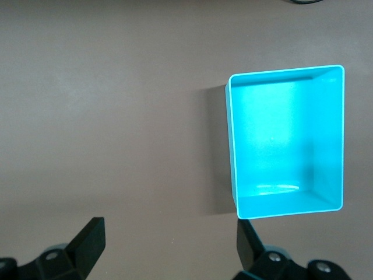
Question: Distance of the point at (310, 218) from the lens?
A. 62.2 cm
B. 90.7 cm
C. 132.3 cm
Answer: A

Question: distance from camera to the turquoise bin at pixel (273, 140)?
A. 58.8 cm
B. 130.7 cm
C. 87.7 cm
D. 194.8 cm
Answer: A

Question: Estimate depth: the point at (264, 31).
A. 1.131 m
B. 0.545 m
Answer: B

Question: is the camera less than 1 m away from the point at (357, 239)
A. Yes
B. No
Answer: A

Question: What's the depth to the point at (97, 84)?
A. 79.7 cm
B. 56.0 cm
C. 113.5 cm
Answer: B

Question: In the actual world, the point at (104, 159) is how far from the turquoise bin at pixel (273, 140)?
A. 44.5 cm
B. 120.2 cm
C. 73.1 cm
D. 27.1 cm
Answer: A

